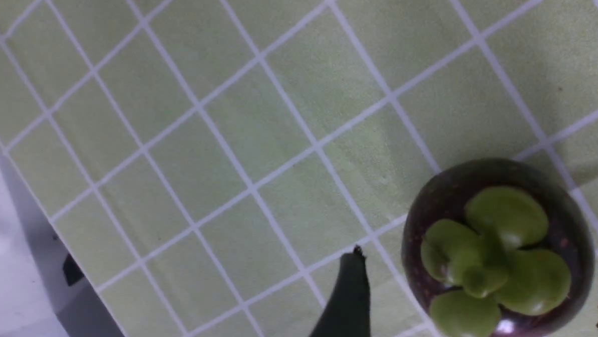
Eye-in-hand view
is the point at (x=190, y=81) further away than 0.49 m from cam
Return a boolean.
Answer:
false
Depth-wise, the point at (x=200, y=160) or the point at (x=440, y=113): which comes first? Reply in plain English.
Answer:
When the point at (x=200, y=160) and the point at (x=440, y=113) are compared by distance to the camera, the closer is the point at (x=440, y=113).
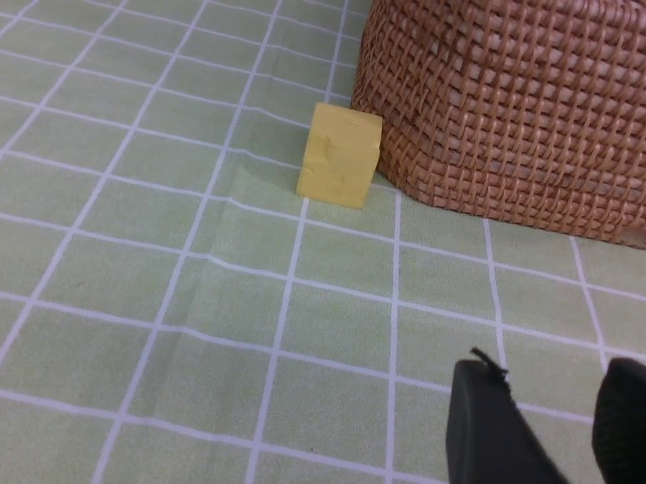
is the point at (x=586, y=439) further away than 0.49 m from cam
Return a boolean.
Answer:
false
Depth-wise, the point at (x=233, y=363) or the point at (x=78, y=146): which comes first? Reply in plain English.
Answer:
When the point at (x=233, y=363) and the point at (x=78, y=146) are compared by distance to the camera, the closer is the point at (x=233, y=363).
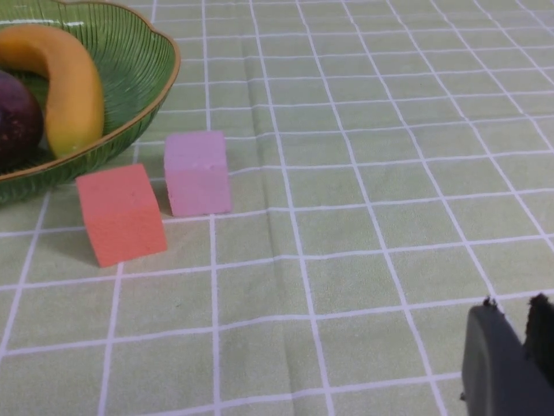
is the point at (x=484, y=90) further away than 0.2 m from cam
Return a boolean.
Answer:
true
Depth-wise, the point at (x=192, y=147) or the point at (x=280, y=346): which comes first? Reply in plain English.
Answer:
When the point at (x=192, y=147) and the point at (x=280, y=346) are compared by distance to the camera, the closer is the point at (x=280, y=346).
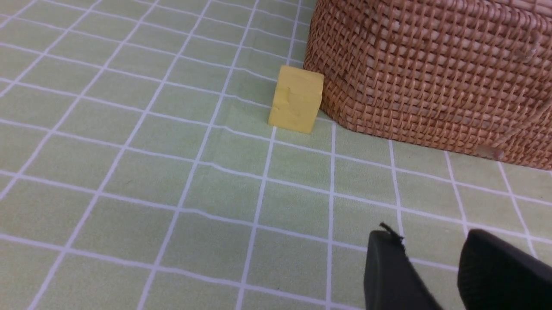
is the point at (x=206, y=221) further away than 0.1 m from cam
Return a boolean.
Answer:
true
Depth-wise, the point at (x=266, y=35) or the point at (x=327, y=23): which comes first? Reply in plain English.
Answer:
When the point at (x=266, y=35) and the point at (x=327, y=23) are compared by distance to the camera, the closer is the point at (x=327, y=23).
